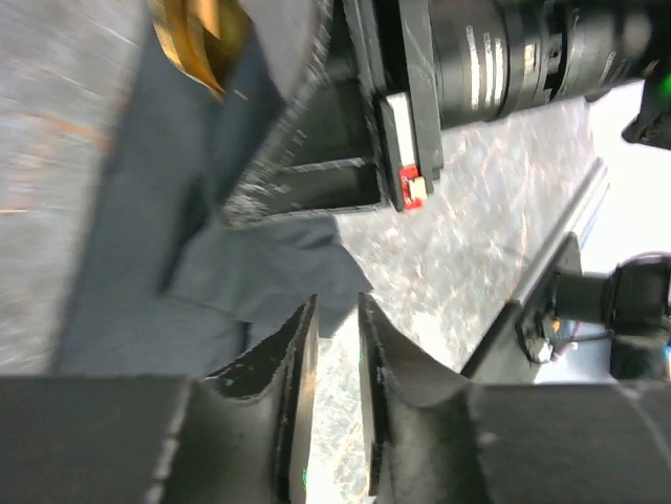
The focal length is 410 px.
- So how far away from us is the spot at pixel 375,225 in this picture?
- 29 cm.
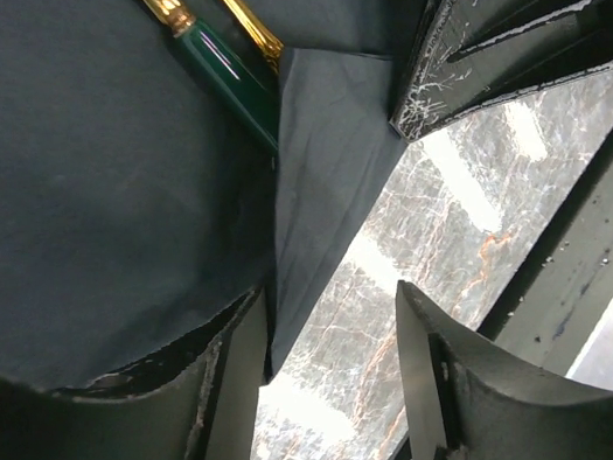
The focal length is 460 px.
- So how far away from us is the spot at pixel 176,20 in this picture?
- 13 cm.
